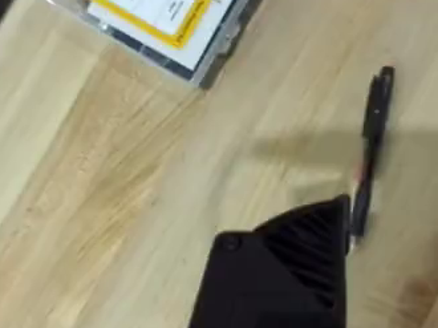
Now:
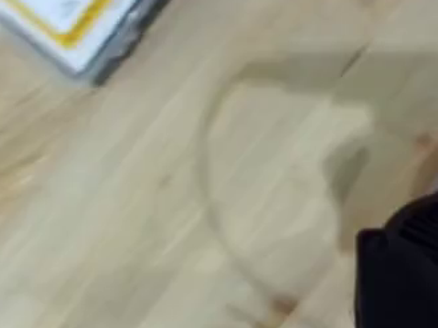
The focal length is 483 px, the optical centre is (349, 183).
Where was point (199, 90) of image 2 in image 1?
[304, 77]
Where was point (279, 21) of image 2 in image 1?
out of view
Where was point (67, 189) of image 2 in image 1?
[184, 197]
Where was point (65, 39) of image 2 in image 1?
[174, 40]
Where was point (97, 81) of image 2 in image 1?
[204, 83]
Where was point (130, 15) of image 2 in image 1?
[232, 8]
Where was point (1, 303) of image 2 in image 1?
[131, 327]
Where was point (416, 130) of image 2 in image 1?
out of view
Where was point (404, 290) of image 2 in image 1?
on the gripper
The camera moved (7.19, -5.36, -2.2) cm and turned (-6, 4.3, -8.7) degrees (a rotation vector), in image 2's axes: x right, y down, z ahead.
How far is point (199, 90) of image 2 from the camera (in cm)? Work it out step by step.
In image 1: (304, 77)
Lens distortion: small
Without the rotation = (304, 77) rotated by (6, -4.3, 8.7) degrees = (287, 13)
Shift in x = 287 - 199 = 88 px
Pixels from centre = 287 - 349 = -62 px
Depth = (focal length * move right - pixels from centre * move ahead) / shift = (483 * 7.19 - (-62) * (-2.2)) / 88 = (3472.77 - 136.4) / 88 = 3336.37 / 88 = 37.9 cm
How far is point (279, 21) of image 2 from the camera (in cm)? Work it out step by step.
In image 1: out of view, so can't triangulate
Depth by eye ~ 37.8 cm
